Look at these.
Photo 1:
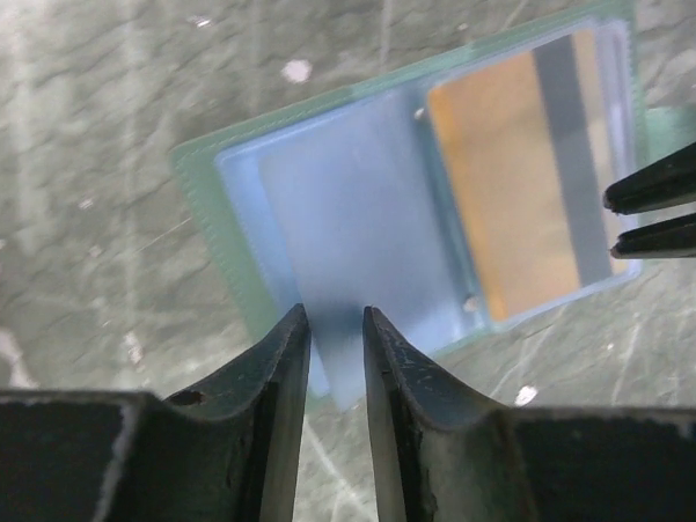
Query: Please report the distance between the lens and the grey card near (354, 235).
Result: That's 0.15 m.
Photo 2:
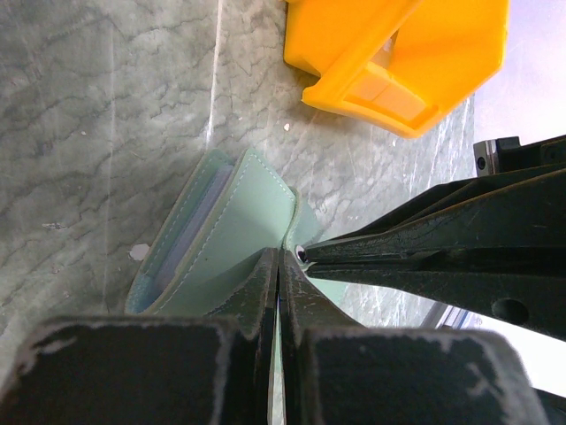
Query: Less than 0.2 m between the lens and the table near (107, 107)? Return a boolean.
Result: True
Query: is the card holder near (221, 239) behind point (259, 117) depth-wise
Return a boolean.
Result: False
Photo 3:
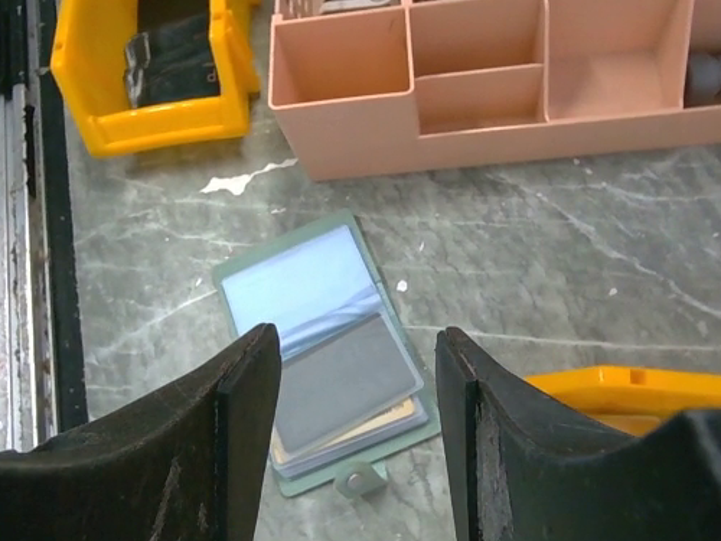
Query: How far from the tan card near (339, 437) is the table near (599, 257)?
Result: The distance is about 0.20 m.
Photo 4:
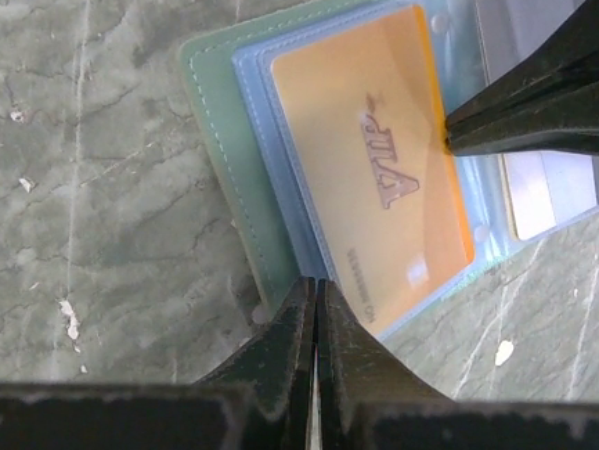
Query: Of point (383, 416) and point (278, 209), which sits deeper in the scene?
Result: Farther: point (278, 209)
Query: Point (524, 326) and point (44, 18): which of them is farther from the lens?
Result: Point (524, 326).
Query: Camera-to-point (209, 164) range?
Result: Maybe 0.14 m.
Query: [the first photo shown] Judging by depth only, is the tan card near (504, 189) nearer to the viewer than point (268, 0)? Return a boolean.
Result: False
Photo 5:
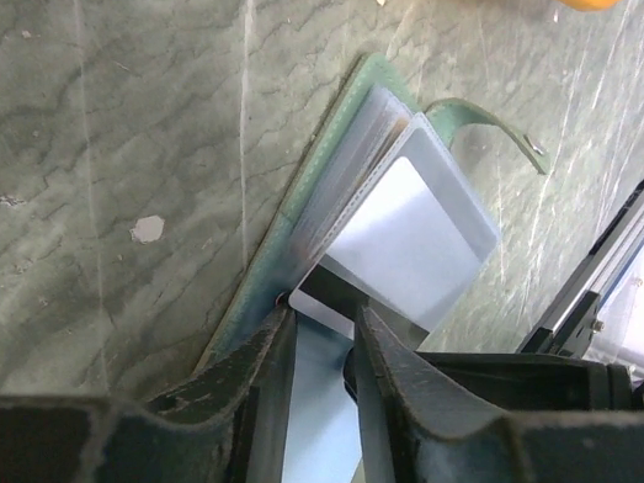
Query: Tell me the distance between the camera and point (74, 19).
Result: Roughly 0.09 m.
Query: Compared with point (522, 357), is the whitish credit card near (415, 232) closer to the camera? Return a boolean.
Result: False
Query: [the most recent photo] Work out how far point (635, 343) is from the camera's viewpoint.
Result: 0.67 m, roughly.
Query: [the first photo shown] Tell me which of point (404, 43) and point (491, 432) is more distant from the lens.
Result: That's point (404, 43).
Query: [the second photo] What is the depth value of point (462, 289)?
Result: Maybe 0.11 m.
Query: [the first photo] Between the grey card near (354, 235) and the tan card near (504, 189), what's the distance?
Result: Roughly 0.05 m in a straight line.
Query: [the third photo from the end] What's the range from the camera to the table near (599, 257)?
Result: Maybe 0.35 m.
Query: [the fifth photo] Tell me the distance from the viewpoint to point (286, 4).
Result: Roughly 0.12 m from the viewpoint.
